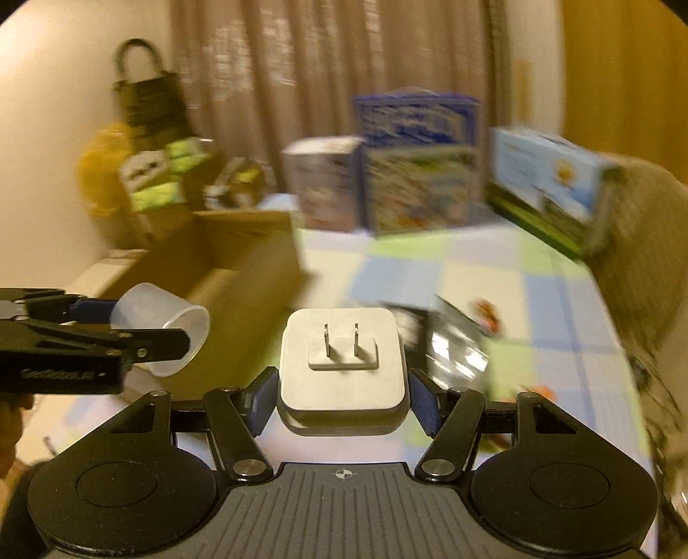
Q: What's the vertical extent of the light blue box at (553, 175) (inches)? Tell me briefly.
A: Its top is 8.2 inches up.
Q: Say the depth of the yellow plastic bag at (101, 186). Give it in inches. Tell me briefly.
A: Around 47.0 inches.
